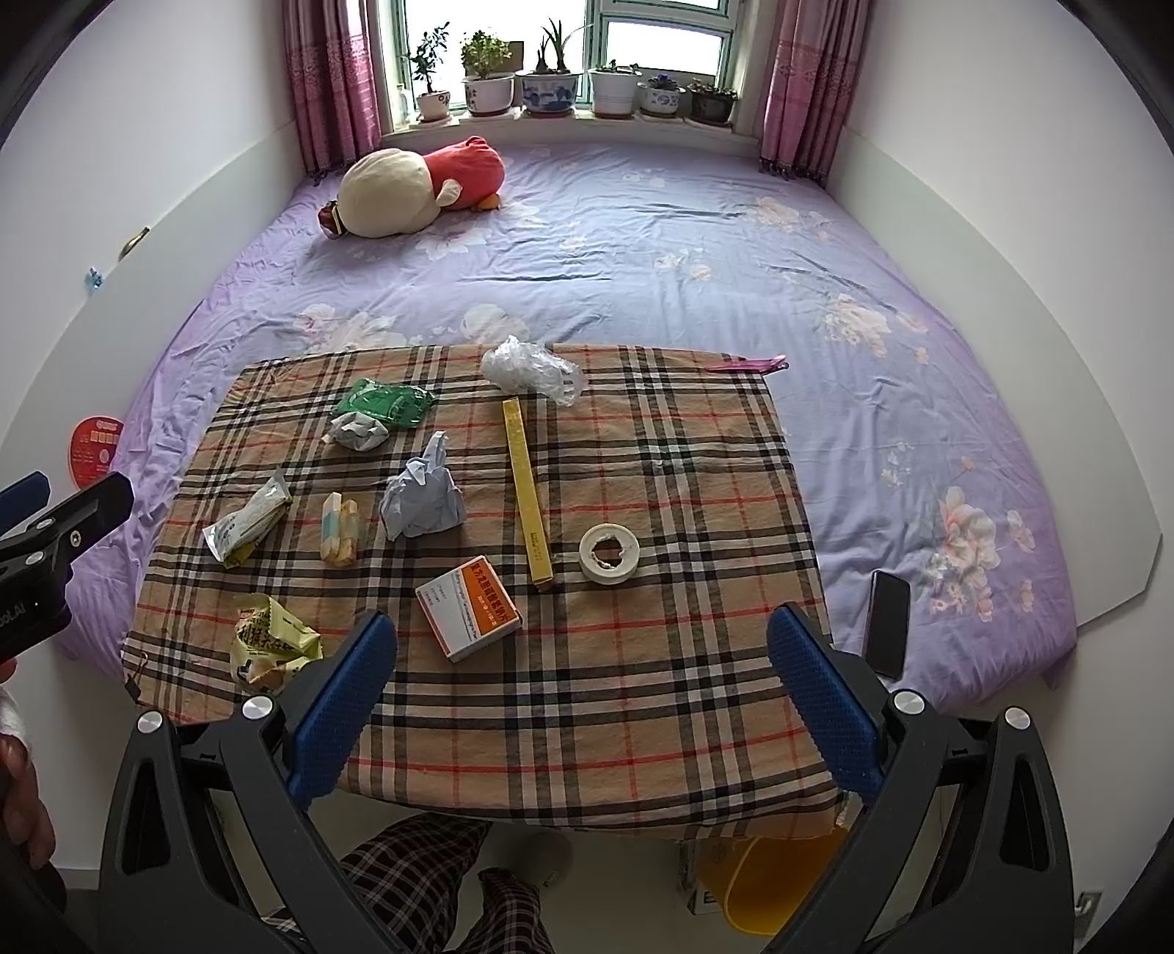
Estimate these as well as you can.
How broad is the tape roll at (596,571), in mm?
Around 39mm
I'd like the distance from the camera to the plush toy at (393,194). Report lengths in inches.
Around 36.5in
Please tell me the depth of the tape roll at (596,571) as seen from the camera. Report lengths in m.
Around 0.281m
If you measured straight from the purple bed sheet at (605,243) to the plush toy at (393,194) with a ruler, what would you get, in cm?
Around 58.1cm
